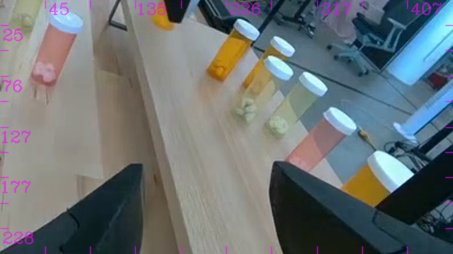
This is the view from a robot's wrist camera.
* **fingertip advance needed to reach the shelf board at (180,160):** 142 mm
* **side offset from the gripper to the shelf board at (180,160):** 6 mm left
